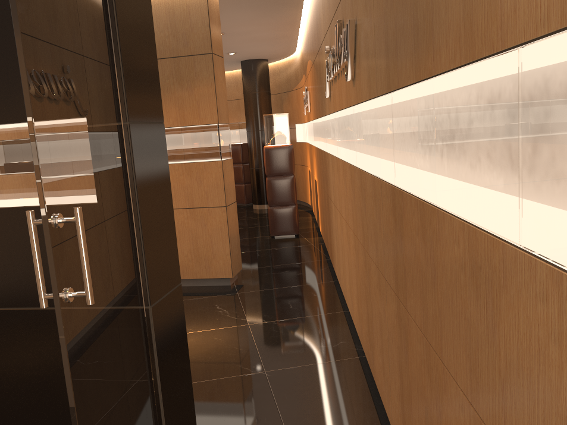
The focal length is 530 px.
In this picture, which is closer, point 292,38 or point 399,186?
point 399,186

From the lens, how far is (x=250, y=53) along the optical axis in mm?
10609

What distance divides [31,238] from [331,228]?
466 cm

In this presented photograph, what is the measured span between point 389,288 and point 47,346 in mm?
1749

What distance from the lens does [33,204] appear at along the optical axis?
2.57 meters

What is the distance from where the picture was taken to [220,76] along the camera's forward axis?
590 cm

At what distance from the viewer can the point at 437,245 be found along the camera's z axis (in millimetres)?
1686

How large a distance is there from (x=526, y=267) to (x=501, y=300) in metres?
0.17

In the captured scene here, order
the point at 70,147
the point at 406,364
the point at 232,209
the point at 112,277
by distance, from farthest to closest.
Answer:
the point at 232,209 > the point at 406,364 > the point at 112,277 > the point at 70,147

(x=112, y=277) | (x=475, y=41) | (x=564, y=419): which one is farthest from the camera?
(x=112, y=277)

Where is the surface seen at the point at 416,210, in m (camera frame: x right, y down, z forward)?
(0.49, -0.01, 1.94)

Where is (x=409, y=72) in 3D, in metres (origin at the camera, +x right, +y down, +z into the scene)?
(0.45, -0.50, 1.89)

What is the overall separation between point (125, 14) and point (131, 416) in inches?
70.1

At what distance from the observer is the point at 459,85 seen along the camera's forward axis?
1386 millimetres

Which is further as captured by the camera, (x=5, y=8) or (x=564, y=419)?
(x=5, y=8)

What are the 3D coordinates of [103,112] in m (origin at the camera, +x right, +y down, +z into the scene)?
(-0.73, -0.41, 2.15)

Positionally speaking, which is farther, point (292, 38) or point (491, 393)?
point (292, 38)

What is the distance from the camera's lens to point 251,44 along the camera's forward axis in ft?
31.4

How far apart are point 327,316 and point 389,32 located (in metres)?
3.19

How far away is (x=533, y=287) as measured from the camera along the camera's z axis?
1.03m

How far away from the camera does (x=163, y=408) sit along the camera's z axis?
2.63 metres

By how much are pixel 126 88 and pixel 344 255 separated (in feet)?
9.40

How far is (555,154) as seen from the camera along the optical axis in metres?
0.92
